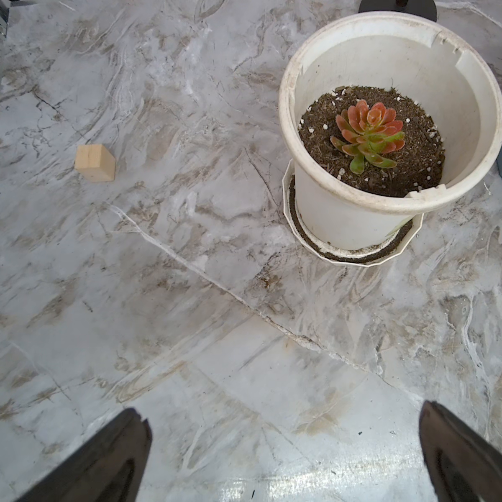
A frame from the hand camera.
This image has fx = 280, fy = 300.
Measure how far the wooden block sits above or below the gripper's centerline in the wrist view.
Up: 3.8 centimeters

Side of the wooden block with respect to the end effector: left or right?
Left

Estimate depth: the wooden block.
32.7 centimeters

